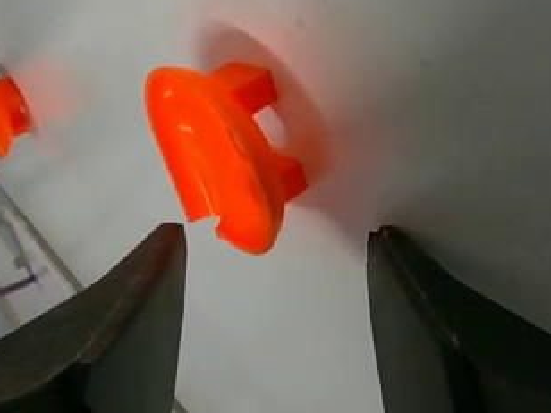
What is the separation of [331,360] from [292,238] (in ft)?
0.149

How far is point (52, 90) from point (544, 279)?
0.786 ft

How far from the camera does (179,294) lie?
0.435ft

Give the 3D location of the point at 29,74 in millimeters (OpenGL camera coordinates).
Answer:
(-112, 60, -318)

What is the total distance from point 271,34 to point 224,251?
107mm

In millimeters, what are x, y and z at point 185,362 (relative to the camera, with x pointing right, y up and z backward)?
(-46, -79, -373)

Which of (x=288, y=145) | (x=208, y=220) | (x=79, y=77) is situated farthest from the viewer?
(x=79, y=77)

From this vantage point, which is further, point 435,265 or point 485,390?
point 435,265

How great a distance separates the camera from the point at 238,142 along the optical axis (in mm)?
138

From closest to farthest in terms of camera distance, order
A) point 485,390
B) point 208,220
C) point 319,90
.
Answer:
point 485,390, point 319,90, point 208,220

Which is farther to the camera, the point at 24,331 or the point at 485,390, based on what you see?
the point at 24,331

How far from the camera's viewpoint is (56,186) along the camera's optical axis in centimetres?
40.4

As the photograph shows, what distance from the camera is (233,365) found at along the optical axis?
0.301 metres

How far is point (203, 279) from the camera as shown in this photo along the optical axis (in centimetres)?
27.2

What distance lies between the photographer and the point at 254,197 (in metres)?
0.143

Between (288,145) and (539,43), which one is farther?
(288,145)

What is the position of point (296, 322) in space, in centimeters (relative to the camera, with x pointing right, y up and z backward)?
(0.6, -3.5, -21.8)

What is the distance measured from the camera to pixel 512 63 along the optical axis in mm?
96

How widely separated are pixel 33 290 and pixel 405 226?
2.147 ft

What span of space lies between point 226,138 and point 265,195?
0.014 meters

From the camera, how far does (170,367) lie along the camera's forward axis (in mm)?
128

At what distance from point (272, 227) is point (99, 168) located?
18.0cm

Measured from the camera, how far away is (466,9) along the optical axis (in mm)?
98
